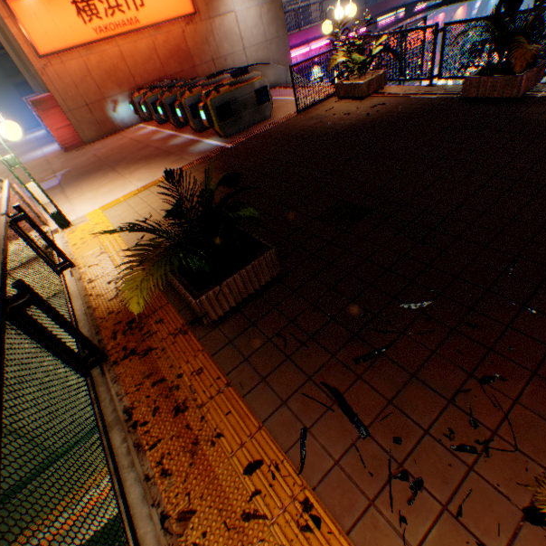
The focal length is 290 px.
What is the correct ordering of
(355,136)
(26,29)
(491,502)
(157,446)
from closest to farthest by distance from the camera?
(491,502) < (157,446) < (355,136) < (26,29)

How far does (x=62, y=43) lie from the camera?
1088 cm

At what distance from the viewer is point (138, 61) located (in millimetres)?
12593

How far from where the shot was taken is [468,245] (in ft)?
10.3

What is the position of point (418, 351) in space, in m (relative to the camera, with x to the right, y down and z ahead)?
(1.22, 0.66, 2.42)

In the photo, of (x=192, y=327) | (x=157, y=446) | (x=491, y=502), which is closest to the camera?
(x=491, y=502)

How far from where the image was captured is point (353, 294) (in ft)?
9.95

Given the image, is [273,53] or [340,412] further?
[273,53]

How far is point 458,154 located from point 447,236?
2210 mm

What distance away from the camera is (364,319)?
277 cm

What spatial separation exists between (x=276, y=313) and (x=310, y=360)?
26.9 inches

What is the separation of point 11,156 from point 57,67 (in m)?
9.09

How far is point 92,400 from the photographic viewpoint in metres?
2.86

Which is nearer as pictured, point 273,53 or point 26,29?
point 26,29

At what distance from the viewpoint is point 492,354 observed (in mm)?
2249

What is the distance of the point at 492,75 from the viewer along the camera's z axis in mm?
5718

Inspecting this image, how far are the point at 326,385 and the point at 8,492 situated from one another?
452 inches

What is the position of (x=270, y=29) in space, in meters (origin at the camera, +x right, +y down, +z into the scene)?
(-0.11, -13.01, 15.33)

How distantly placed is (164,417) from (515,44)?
7712 mm

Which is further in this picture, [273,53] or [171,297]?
[273,53]

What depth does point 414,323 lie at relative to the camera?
2.61m

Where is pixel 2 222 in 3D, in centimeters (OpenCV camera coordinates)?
(-357, -66, 386)

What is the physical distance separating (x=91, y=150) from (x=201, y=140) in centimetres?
590
